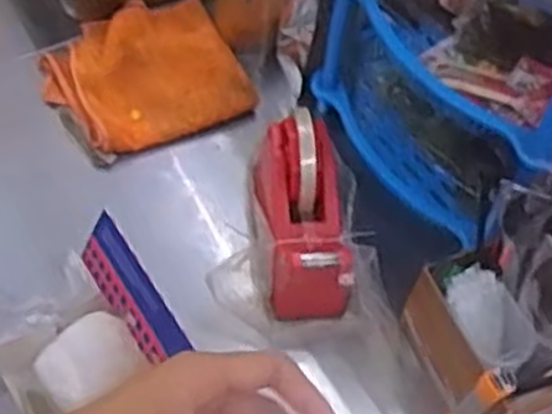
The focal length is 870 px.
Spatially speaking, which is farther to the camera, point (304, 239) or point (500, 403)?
point (304, 239)

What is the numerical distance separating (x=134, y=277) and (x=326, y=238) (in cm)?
19.4

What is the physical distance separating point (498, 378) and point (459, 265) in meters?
0.107

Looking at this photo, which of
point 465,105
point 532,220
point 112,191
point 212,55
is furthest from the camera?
point 212,55

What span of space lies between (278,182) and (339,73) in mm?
152

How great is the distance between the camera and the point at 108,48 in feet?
2.898

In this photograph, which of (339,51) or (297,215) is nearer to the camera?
(297,215)

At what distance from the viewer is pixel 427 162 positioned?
2.792 ft

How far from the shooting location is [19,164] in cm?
80.6

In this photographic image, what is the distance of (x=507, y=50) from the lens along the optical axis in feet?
2.435

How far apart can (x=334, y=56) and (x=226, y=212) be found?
0.591 ft

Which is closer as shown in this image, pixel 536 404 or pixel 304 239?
pixel 536 404

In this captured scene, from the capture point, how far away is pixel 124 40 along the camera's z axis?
2.922 feet

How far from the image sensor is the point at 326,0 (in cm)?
78.9

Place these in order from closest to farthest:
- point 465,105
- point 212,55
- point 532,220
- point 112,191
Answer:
point 532,220 → point 465,105 → point 112,191 → point 212,55

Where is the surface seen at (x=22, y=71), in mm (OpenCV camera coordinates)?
(-254, -136, 875)

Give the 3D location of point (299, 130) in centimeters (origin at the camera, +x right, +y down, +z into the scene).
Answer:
(2.0, -6.4, 74.0)

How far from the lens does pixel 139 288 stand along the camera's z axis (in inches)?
23.43

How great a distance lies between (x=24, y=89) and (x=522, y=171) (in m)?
0.487

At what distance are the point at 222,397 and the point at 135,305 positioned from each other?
0.219m

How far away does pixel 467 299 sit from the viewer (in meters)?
0.667

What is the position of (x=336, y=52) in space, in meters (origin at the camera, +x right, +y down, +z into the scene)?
(0.057, -0.145, 0.835)

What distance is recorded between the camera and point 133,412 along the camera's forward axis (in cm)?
36.6
